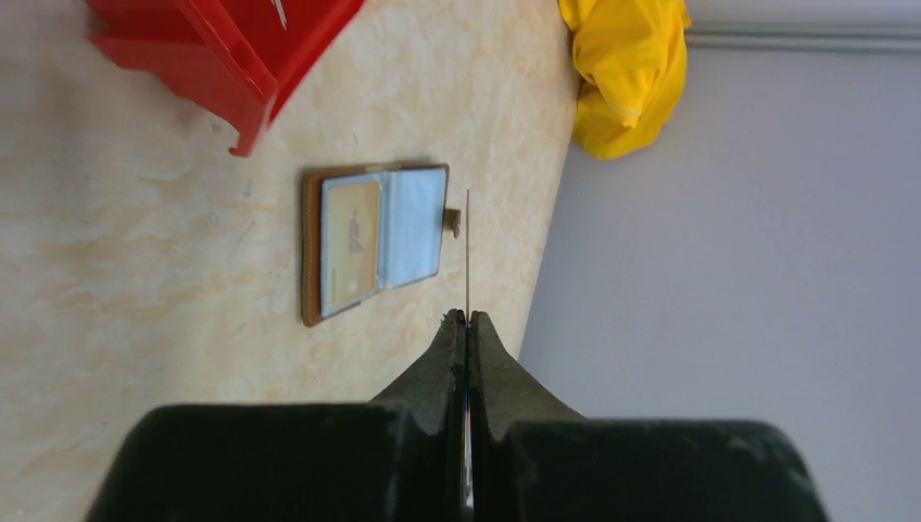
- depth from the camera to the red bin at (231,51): 15 centimetres.
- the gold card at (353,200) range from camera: 32 centimetres.
